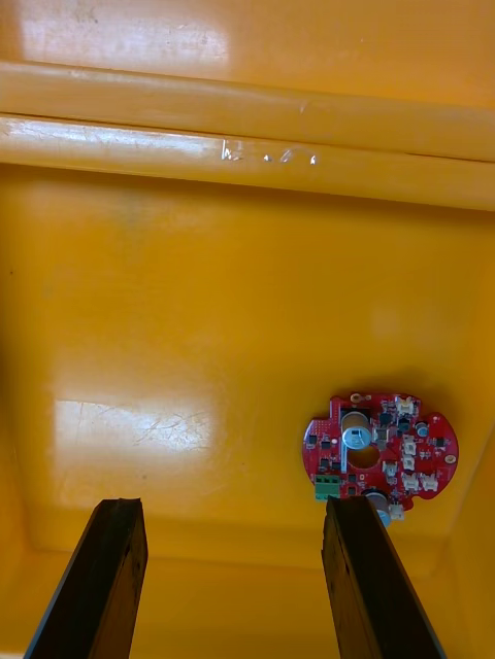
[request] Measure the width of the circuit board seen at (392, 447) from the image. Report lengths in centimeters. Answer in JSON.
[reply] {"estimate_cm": 9.5}
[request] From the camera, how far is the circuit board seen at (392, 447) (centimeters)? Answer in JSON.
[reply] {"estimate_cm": 24.3}
